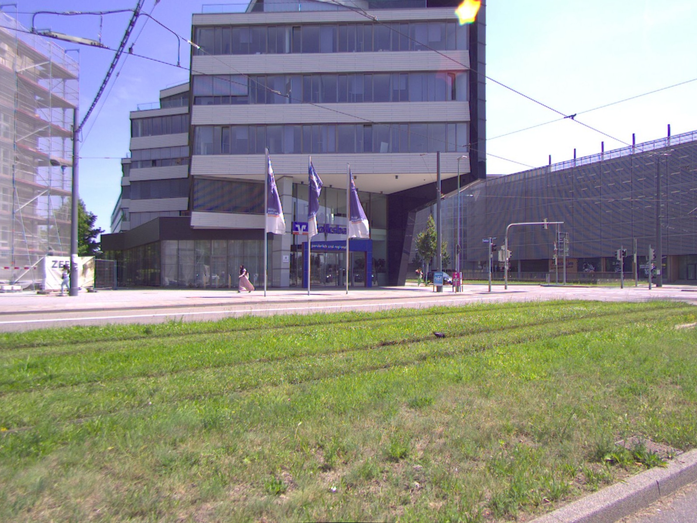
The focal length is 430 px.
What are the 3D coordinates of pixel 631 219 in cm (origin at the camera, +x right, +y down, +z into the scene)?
(4983, -713, 7586)

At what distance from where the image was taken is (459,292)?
2520cm

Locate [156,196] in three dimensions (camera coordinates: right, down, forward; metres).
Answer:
(-22.83, -7.39, 50.91)

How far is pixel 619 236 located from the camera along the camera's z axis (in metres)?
77.6

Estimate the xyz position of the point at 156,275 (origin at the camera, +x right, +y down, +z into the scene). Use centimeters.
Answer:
(-1575, 106, 3510)

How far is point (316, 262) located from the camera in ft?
136

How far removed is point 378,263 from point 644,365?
34546 mm

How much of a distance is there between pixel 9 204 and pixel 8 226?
1368 millimetres

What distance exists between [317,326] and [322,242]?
24.0m

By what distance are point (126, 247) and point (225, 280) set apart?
2045 centimetres

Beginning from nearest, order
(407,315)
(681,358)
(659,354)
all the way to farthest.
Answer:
(681,358)
(659,354)
(407,315)

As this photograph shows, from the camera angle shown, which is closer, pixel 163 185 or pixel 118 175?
pixel 163 185

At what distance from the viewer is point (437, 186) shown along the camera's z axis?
2827 centimetres

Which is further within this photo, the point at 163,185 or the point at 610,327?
the point at 163,185

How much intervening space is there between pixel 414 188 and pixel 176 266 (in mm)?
20890

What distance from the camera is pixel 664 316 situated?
11.9m

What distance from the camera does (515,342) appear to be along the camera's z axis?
7363 millimetres

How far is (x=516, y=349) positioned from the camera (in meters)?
7.00

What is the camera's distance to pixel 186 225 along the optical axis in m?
34.8

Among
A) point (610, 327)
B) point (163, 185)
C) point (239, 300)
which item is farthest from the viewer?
point (163, 185)

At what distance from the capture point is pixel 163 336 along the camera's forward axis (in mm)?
8765

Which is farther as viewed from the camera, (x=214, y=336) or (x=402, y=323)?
(x=402, y=323)

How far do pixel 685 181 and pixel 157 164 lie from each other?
7971 cm
